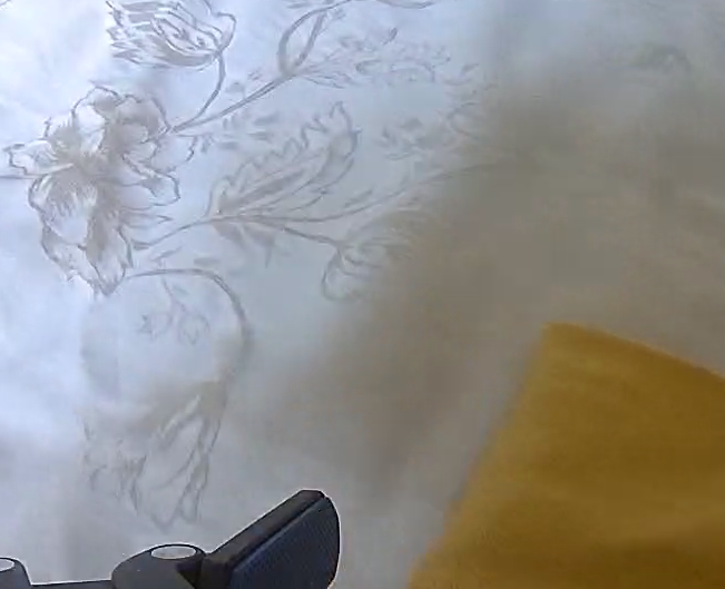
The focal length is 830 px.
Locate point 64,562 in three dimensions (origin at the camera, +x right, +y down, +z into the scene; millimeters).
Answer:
(-69, 58, 171)

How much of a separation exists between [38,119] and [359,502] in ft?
0.608

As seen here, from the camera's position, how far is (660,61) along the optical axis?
1.104 feet

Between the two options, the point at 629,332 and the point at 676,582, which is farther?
the point at 629,332

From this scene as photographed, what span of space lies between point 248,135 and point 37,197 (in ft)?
0.247

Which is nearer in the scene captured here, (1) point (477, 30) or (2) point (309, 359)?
(2) point (309, 359)

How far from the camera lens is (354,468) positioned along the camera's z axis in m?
0.189

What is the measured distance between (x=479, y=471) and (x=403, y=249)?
7.8 cm

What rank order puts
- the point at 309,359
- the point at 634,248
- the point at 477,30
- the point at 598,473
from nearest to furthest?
1. the point at 598,473
2. the point at 309,359
3. the point at 634,248
4. the point at 477,30

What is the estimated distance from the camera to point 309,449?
193 millimetres

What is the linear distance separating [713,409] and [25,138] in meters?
0.237

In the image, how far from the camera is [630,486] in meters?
0.177

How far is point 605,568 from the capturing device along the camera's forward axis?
6.31 inches

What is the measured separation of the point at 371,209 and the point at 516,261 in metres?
0.047

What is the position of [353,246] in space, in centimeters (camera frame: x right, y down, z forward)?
(-0.3, -1.4, 24.3)

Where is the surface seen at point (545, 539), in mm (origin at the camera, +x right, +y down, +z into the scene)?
(37, 51, 166)

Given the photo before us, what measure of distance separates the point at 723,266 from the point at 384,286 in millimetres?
110

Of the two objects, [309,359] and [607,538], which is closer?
[607,538]

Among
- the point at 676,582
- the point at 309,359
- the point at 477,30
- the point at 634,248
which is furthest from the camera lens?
the point at 477,30

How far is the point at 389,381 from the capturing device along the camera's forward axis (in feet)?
0.682

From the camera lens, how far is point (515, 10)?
34.9cm

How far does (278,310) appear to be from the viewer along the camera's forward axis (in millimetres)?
226

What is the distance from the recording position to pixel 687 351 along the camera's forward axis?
0.219 m
